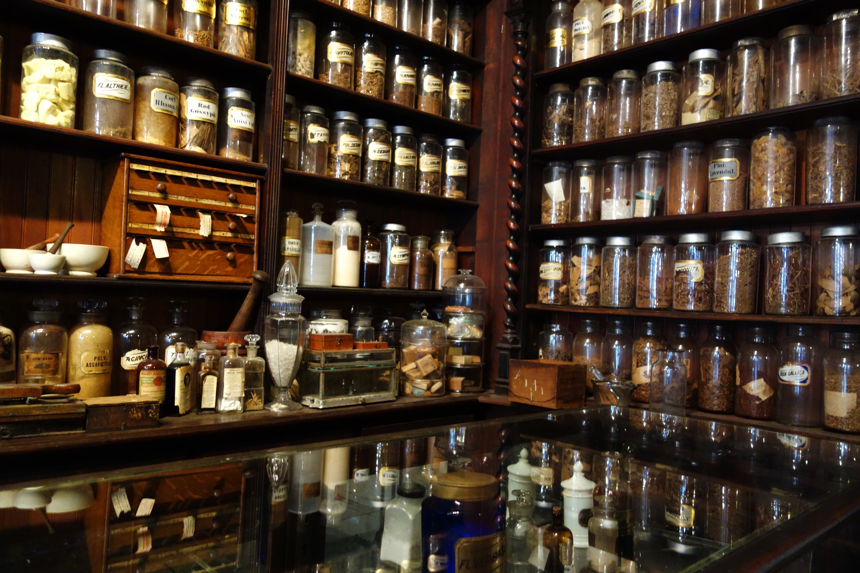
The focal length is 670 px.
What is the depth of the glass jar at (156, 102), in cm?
213.4
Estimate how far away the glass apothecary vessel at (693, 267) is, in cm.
238.2
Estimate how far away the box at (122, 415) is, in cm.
176.0
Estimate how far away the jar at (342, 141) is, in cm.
243.9
